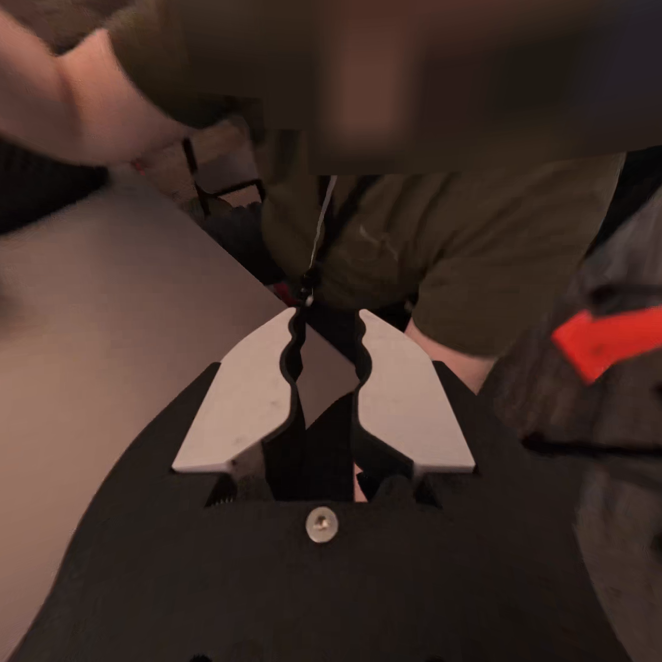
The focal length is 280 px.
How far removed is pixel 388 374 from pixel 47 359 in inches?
14.88

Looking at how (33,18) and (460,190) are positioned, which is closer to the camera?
(460,190)

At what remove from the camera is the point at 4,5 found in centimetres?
131.1

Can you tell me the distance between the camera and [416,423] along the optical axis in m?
0.073

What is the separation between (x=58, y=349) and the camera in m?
0.299

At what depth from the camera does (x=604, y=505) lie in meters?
1.180

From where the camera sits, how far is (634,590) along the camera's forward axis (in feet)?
3.565

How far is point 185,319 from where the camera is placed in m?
0.341

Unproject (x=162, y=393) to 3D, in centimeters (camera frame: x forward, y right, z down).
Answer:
(30.8, -18.7, 6.9)

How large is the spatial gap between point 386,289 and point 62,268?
40.4cm

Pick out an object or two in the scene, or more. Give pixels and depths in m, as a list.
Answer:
- pale table (107, 322): 0.319 m
- dark clip (308, 286): 0.482 m

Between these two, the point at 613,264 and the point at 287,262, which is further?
the point at 613,264

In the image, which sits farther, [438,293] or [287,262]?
[287,262]

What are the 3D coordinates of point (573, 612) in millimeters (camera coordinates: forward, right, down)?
(43, 38, 44)

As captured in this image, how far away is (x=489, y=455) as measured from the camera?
0.214 feet

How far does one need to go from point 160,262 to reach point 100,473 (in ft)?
0.797

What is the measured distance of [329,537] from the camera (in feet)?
0.167

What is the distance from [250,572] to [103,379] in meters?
0.345
